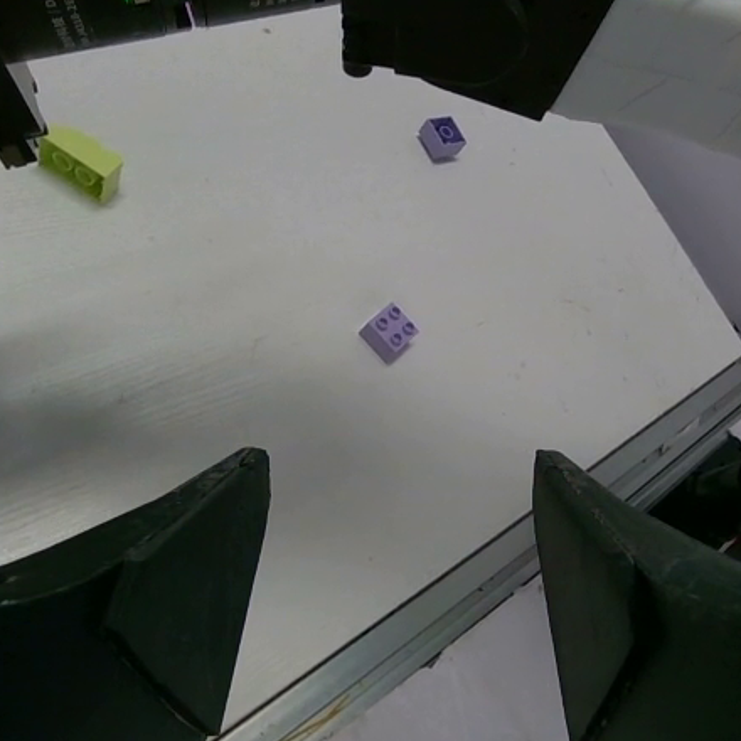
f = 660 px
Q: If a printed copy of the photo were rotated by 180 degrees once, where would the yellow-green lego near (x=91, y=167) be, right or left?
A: Right.
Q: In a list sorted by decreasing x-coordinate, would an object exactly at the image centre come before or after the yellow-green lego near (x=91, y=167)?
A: Before.
